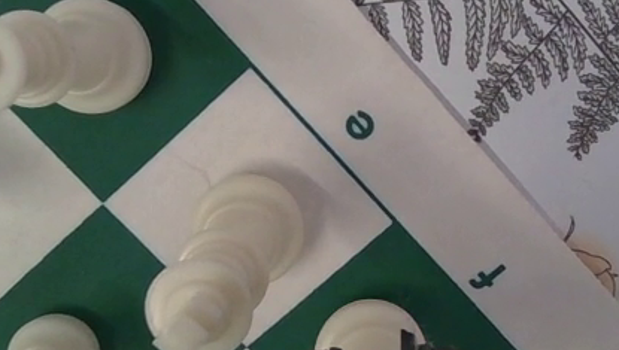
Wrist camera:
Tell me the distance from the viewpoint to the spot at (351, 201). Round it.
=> 5 inches
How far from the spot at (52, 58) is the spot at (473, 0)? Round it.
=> 3 inches
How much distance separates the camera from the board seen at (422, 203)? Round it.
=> 4 inches
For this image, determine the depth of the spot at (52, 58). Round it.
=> 3 inches
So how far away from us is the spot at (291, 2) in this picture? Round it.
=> 4 inches
